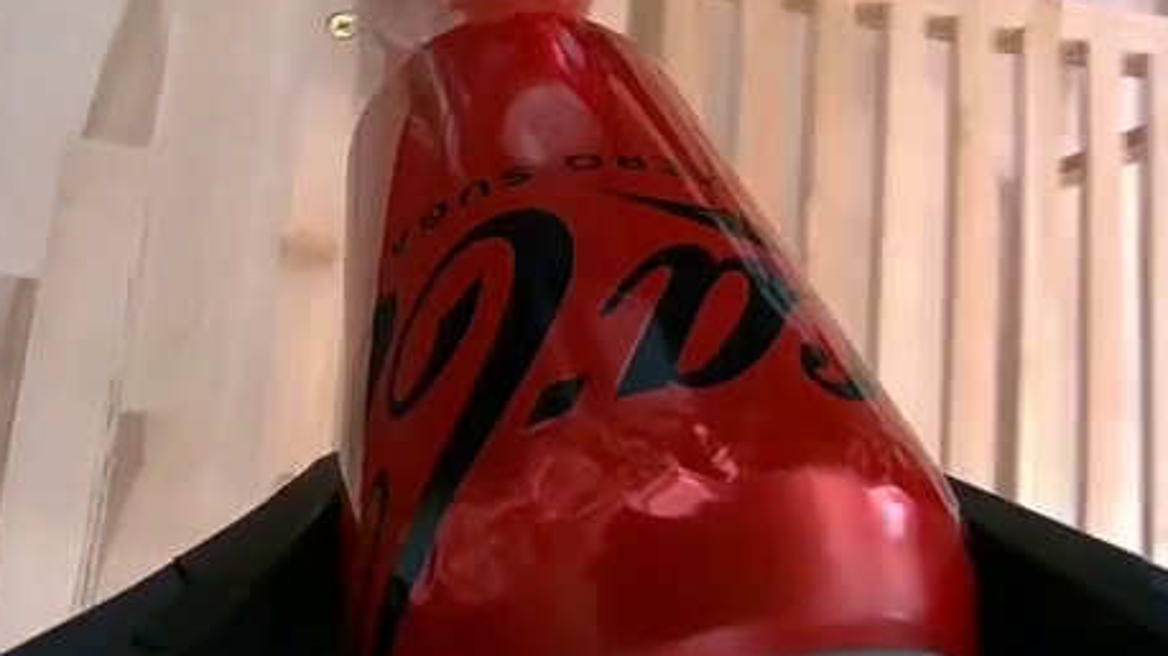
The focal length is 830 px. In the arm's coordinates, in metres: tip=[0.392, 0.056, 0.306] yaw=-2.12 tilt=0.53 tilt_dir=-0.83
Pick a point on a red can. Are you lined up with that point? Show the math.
Red can: pixel (620, 430)
Spot straight below the gripper: (651, 489)
Offset right in the image ~ -0.013 m
Offset up in the image ~ 0.006 m
Image right, in the arm's axes = (cos(yaw), sin(yaw)) = (cos(-2.12), sin(-2.12)) = (-0.522, -0.853)
Image up, in the arm's axes = (-sin(yaw), cos(yaw)) = (0.853, -0.522)
Move = offset right * image right + offset up * image up = -0.013 * (-0.522, -0.853) + 0.006 * (0.853, -0.522) = (0.012, 0.008) m
Goal = tip + move = (0.392, 0.056) + (0.012, 0.008) = (0.404, 0.064) m
Length of the move = sqrt(0.012**2 + 0.008**2) = 0.014 m
Lined up (within 0.02 m)? 0.014 < 0.02, so yes
